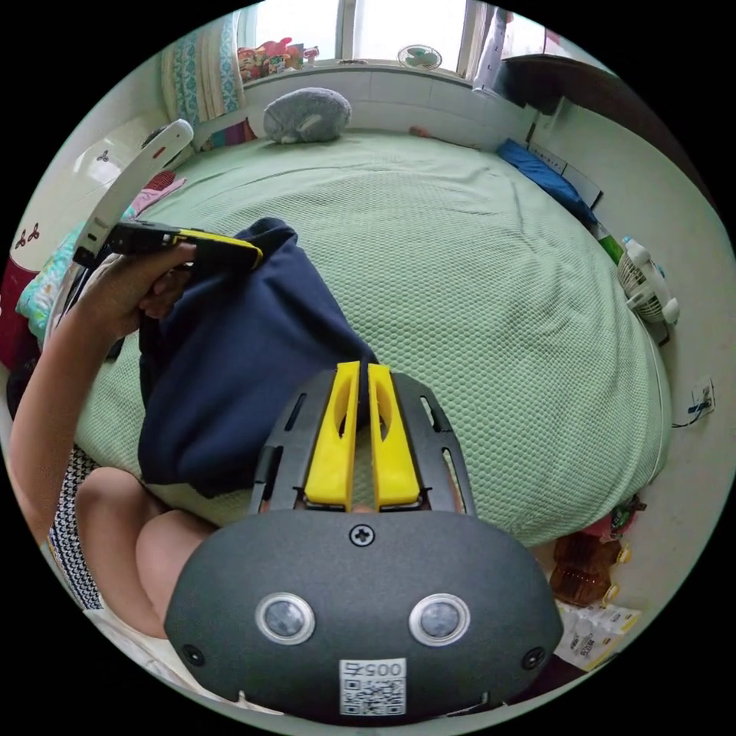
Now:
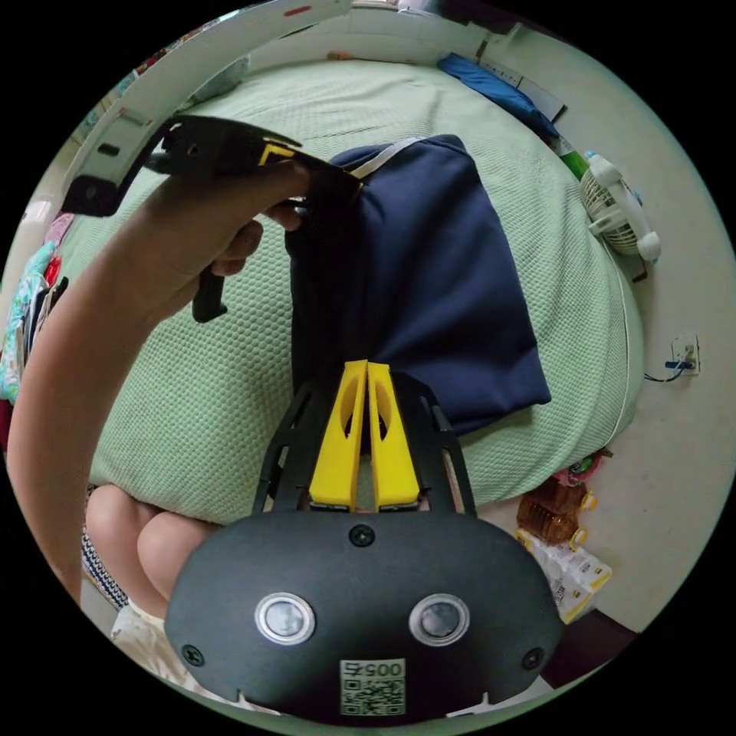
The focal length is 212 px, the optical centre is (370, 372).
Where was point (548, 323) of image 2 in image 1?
[617, 375]
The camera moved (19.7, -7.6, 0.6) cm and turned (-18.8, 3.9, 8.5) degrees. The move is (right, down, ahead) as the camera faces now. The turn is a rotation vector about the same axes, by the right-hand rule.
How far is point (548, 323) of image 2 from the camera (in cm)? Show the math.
Match in image 1: (617, 375)
Lens distortion: too large to triangulate
Estimated depth ~ 25.2 cm
